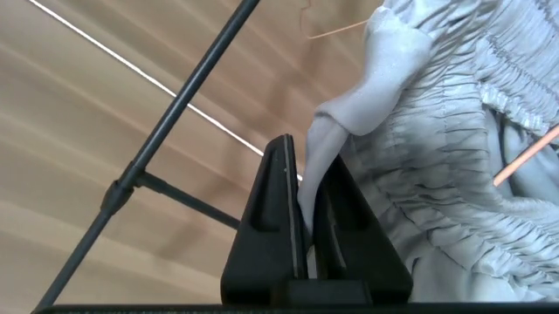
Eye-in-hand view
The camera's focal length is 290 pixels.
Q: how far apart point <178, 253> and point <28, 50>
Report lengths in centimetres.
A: 56.0
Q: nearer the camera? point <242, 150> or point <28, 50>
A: point <28, 50>
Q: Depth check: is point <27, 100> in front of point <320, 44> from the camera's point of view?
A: Yes
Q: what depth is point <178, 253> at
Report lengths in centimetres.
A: 77.2
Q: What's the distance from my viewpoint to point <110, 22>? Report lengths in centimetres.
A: 57.6
